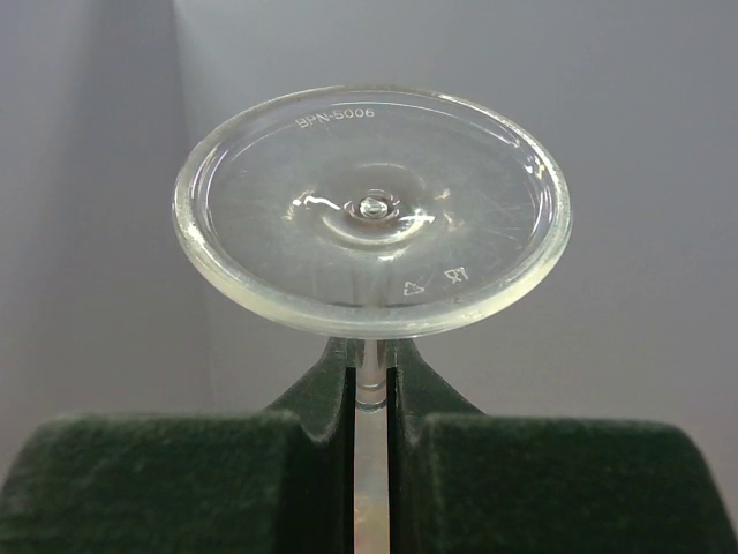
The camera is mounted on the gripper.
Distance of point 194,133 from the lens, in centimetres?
83.9 cm
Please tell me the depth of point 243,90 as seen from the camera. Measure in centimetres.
76.6 cm
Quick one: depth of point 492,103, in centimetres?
58.7 cm
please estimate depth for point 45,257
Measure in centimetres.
67.3 cm
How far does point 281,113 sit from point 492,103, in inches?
22.0 in
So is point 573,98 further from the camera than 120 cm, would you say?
No
